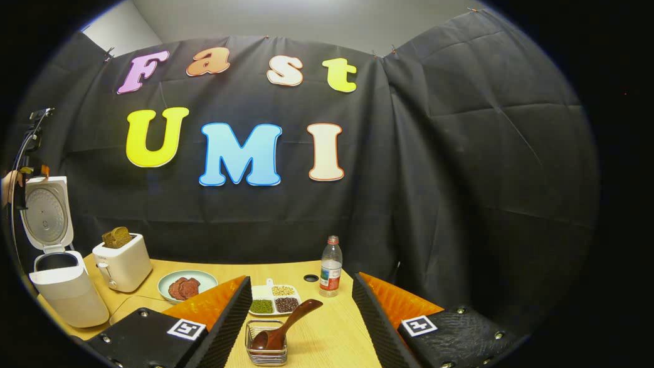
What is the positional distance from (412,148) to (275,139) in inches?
24.39

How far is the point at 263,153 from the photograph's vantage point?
807 millimetres

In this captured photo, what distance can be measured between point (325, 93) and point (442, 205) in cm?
80.3

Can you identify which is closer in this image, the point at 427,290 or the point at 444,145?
the point at 427,290

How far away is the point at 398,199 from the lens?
0.87 m

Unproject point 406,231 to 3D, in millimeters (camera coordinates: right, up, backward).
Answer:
(340, -220, -784)

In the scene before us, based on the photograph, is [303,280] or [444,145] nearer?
[303,280]

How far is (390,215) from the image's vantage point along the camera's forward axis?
87.6cm

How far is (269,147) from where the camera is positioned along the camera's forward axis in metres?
0.82

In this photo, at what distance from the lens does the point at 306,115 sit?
0.89 meters

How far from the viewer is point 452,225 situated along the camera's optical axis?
2.163ft

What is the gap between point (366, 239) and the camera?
878 mm

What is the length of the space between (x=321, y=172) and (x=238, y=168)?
1.168ft

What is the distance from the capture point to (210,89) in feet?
2.39

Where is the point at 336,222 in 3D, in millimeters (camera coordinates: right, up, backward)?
(45, -200, -909)

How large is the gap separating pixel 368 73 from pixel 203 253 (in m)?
1.40

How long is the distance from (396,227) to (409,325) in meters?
0.84

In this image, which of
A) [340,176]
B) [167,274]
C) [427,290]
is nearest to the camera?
[167,274]

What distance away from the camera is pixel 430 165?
2.641 ft

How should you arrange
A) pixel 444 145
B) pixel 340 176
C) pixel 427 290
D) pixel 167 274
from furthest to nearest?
pixel 340 176, pixel 444 145, pixel 427 290, pixel 167 274

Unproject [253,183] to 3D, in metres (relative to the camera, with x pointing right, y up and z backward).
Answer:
(-0.300, 0.005, -0.787)

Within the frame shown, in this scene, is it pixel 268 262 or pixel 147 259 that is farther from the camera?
pixel 268 262

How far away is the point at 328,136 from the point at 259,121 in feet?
1.05
